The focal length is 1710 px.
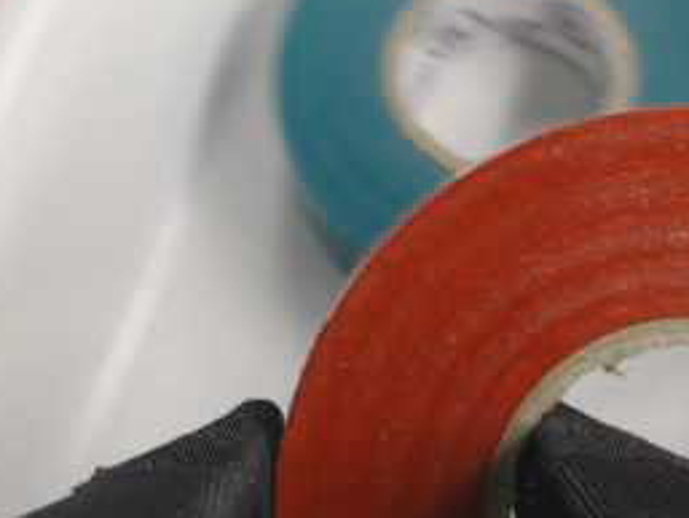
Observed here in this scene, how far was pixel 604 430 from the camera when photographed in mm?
143

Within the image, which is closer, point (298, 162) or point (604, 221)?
point (604, 221)

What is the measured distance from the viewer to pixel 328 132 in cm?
25.2

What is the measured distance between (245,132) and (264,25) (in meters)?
0.02

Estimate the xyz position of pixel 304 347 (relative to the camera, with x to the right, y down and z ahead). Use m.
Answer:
(-0.006, 0.013, 0.258)

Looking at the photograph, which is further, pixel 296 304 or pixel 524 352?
pixel 296 304

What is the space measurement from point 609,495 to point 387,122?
0.14 m

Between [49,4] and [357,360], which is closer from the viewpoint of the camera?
[357,360]

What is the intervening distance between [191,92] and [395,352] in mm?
135

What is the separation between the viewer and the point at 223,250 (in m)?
0.27

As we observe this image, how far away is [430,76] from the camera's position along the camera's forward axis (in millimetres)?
267

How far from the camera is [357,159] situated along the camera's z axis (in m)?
0.25

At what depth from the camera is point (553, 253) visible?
143 millimetres

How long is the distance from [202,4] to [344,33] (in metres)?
0.03

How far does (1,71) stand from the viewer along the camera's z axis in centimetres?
23.8

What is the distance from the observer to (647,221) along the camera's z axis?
5.60 inches

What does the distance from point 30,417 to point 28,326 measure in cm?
1.3

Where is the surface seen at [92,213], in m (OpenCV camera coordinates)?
(-0.038, -0.007, 0.256)

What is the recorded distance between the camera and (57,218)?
0.817 ft

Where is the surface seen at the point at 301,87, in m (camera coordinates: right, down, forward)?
(-0.006, -0.025, 0.255)

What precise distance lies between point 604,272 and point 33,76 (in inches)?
4.77
